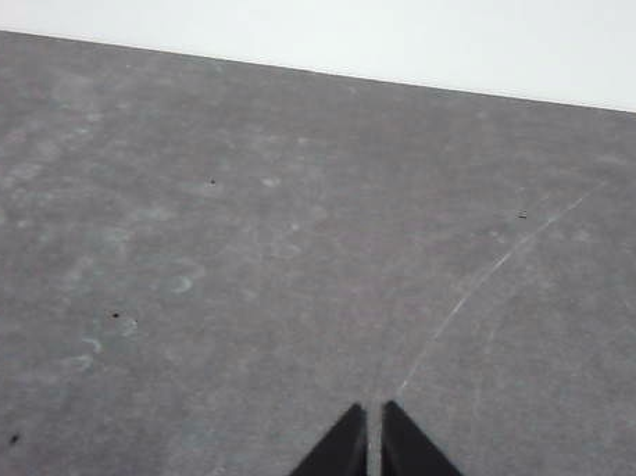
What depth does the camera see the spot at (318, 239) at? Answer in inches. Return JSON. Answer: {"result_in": 15.8}
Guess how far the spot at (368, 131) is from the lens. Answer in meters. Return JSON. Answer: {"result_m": 0.572}
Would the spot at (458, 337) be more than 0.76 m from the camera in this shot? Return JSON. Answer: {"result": false}
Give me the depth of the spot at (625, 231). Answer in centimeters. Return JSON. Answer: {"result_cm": 45.3}
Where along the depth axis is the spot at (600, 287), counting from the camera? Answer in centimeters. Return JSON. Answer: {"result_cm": 38.4}
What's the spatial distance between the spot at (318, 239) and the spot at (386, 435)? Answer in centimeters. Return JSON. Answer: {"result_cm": 30.0}
